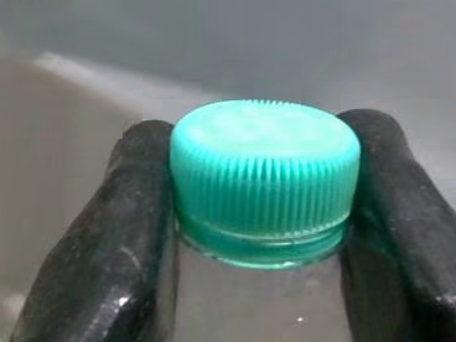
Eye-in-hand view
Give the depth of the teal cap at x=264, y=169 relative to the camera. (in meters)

Estimated at 0.068 m.

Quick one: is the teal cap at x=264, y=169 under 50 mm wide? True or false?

True

